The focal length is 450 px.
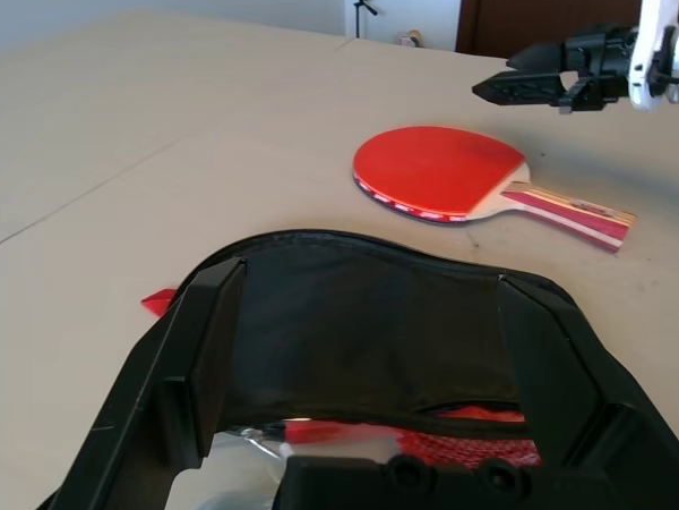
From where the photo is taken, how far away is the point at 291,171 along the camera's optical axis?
441mm

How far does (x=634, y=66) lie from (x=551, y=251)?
0.467ft

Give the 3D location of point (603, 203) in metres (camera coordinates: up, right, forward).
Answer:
(0.045, 0.231, 0.393)

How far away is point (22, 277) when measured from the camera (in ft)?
1.17

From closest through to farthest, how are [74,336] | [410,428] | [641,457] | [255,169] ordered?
1. [641,457]
2. [410,428]
3. [74,336]
4. [255,169]

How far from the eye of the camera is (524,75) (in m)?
0.39

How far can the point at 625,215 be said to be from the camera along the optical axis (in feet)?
1.16

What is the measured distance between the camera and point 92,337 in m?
0.31

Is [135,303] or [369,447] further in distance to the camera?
[135,303]

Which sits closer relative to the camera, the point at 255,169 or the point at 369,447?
the point at 369,447

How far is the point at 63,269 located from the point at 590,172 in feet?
1.56

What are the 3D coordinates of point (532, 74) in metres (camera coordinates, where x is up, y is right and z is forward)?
(0.154, 0.164, 0.383)

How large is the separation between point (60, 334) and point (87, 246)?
3.65 inches

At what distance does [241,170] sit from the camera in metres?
0.45

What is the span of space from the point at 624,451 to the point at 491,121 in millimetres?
476

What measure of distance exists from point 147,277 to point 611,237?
362 millimetres

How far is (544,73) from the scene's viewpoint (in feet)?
1.23

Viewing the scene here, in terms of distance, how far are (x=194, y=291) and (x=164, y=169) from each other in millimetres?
399

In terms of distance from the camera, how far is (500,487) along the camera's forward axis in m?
0.06

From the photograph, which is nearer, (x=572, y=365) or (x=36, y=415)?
(x=572, y=365)

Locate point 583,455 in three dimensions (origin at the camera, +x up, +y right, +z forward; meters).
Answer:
(-0.038, 0.046, 0.084)

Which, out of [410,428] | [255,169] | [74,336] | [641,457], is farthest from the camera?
[255,169]

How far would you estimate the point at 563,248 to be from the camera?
0.35 metres
